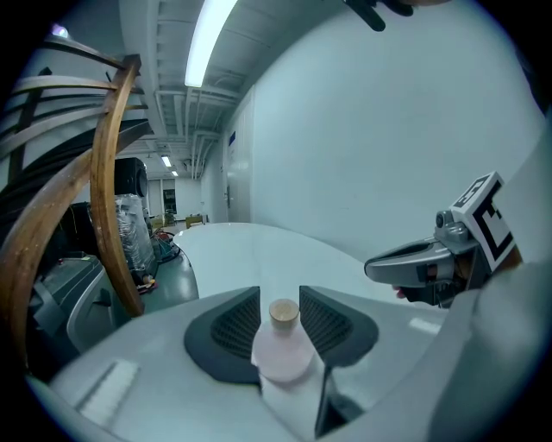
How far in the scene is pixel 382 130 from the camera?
0.318 metres

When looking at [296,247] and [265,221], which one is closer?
[296,247]

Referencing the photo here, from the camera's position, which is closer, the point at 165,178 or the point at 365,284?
the point at 365,284

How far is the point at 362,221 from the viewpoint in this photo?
43.3 cm

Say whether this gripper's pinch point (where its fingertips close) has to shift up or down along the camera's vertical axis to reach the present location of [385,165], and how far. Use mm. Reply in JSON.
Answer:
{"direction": "up", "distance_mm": 243}

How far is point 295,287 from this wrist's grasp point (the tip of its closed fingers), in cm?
21.4

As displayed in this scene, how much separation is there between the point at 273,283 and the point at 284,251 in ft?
0.628

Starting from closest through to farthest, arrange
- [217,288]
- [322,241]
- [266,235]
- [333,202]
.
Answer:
[217,288], [333,202], [322,241], [266,235]

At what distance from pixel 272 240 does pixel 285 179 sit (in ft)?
1.224

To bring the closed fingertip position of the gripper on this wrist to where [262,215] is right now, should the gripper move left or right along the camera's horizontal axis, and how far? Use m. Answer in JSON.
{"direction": "left", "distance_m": 0.125}

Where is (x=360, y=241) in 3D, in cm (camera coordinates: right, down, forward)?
(31.4, 7.2, 44.7)

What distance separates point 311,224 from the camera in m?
0.636

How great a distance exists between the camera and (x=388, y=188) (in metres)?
0.346

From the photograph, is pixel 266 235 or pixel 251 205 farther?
pixel 251 205

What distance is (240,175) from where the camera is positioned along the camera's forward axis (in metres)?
1.342

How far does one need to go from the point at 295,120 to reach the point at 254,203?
70.9 centimetres

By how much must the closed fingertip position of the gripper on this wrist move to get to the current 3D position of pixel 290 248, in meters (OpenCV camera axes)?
(0.044, 0.052, 0.416)

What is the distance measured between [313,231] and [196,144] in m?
3.041

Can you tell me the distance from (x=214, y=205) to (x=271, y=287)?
9.945 ft

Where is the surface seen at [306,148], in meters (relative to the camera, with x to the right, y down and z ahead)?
(0.146, -0.370, 0.598)

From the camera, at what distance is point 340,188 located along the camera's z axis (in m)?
0.492

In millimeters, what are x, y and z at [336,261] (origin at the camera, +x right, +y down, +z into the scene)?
(198, 130, 407)

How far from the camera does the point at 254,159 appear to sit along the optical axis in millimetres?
1044

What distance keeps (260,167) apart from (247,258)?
2.566 feet

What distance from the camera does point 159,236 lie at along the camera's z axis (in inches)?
63.56

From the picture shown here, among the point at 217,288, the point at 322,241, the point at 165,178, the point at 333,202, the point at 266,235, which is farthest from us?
the point at 165,178

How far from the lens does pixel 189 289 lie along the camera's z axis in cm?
119.7
